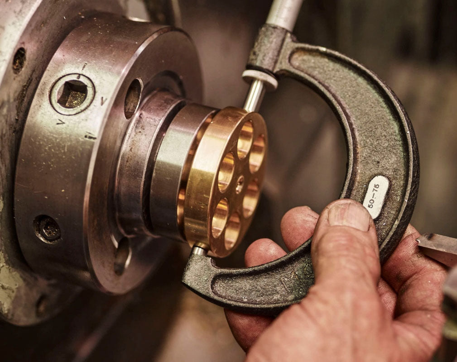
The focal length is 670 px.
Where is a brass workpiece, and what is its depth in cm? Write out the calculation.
Pixel: (224, 179)
Endpoints: (208, 248), (242, 110)
Apparent size = sqrt((242 - 208)^2 + (248 - 110)^2) = 142 px
Real size: about 6.3 cm
Depth = focal length * real size / apparent size = 670 * 6.3 / 142 = 29.7 cm
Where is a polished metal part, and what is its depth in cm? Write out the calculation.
Pixel: (131, 158)
Endpoints: (101, 290), (158, 25)
Apparent size = sqrt((158 - 101)^2 + (290 - 25)^2) = 271 px
Real size: about 11.3 cm
Depth = focal length * real size / apparent size = 670 * 11.3 / 271 = 27.9 cm
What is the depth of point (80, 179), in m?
0.256
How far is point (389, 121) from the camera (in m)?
0.299
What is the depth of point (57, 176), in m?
0.258
